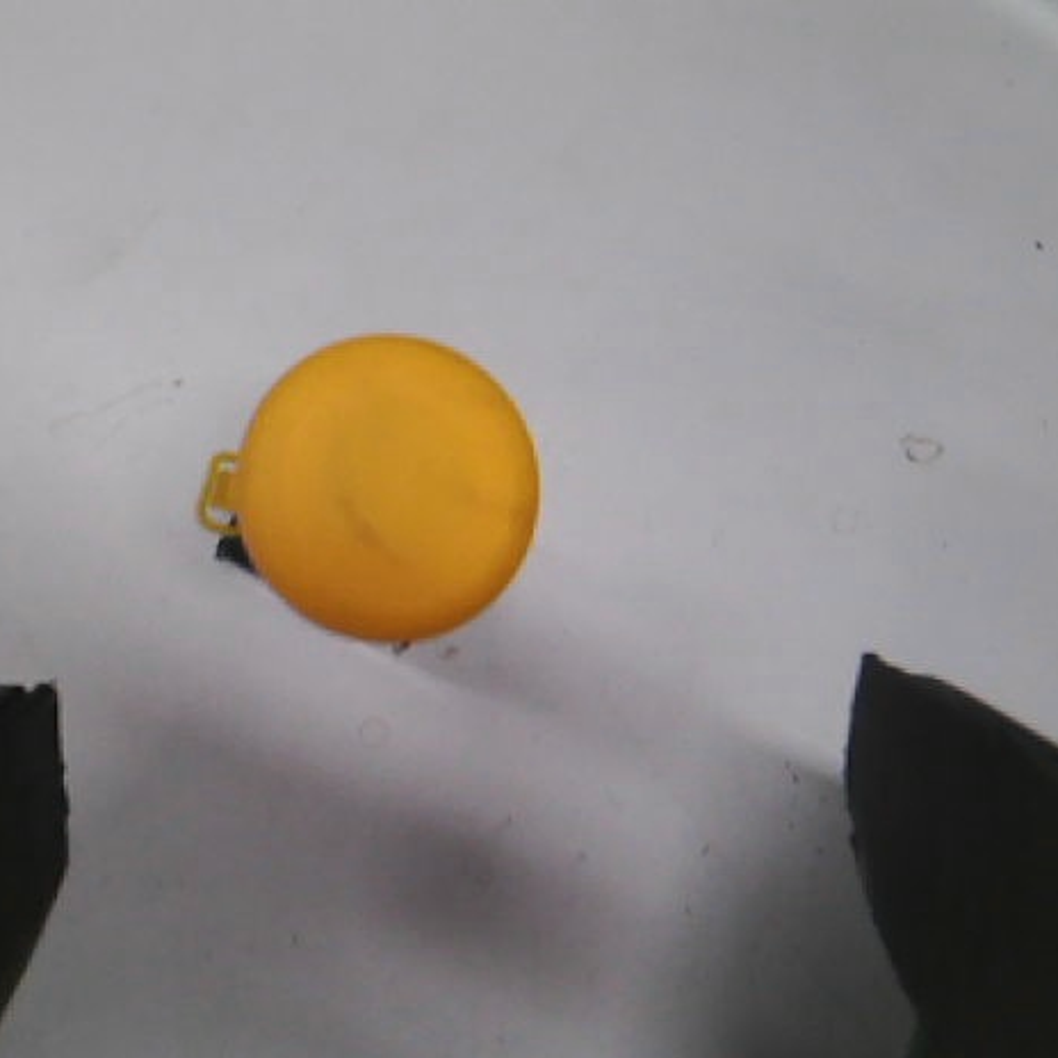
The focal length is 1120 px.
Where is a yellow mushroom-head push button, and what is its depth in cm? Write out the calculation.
Position in the image: (379, 489)
Edge pixels: (277, 383), (498, 591)
Size in pixels = sqrt((498 - 277)**2 + (591 - 383)**2) = 303 px
Actual size ~ 3.8 cm
Depth = focal length * actual size / size in pixels = 1120 * 3.8 / 303 = 14.0 cm
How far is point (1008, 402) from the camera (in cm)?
24.2
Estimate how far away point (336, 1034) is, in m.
0.197
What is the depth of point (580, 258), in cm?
22.8
